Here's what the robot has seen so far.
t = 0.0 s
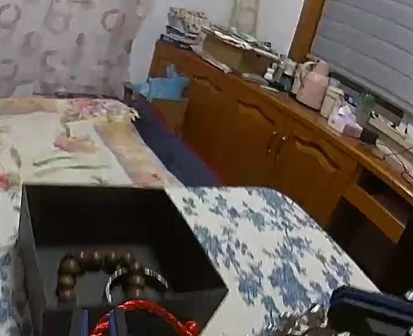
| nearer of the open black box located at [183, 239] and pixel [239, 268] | the open black box located at [183, 239] |
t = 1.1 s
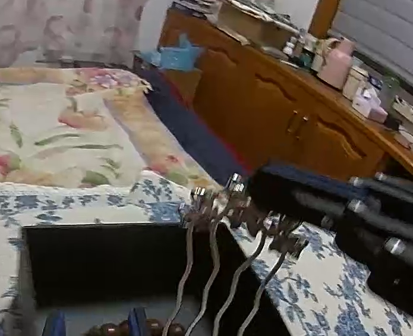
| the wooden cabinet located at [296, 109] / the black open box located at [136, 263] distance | 1430 mm |
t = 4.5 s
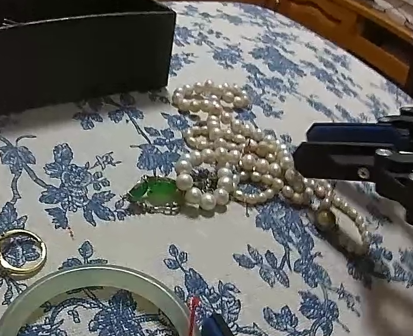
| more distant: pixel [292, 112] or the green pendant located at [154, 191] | pixel [292, 112] |
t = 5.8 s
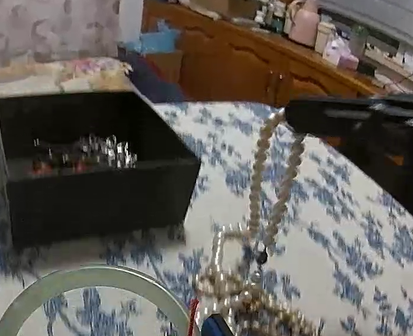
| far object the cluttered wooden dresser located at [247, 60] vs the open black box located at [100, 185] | the cluttered wooden dresser |
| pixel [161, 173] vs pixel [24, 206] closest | pixel [24, 206] |
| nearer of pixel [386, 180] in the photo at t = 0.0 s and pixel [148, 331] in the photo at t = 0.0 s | pixel [148, 331] in the photo at t = 0.0 s |
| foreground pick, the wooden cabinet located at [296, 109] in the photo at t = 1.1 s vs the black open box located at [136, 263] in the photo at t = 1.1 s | the black open box |
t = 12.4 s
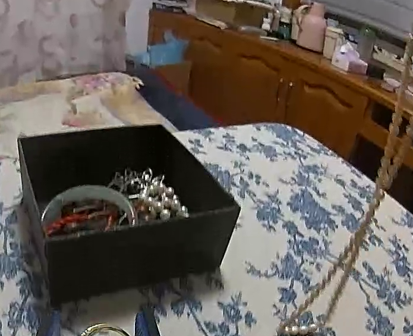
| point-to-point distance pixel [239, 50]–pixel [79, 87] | 826 mm |
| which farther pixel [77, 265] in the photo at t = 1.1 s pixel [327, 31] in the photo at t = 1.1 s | pixel [327, 31] in the photo at t = 1.1 s |
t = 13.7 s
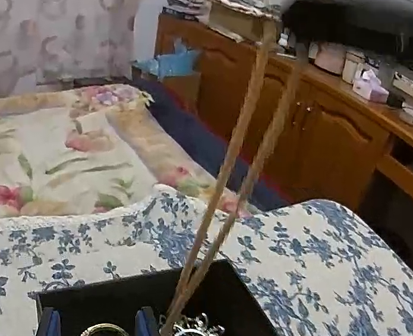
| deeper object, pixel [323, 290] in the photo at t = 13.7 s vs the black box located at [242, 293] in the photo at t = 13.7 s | pixel [323, 290] in the photo at t = 13.7 s |
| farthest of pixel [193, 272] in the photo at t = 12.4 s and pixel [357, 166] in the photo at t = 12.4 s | pixel [357, 166] in the photo at t = 12.4 s |
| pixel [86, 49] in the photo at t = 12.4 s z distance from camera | 2067 mm |
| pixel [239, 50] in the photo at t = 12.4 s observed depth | 1762 mm |
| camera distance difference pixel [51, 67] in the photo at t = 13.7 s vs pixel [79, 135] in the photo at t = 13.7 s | 843 mm |
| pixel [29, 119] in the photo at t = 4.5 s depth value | 198 mm |
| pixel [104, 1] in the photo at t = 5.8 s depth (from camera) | 2030 mm |
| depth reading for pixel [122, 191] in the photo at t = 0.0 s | 312 mm |
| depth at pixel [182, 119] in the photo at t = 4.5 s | 228 mm |
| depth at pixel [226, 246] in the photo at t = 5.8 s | 269 mm |
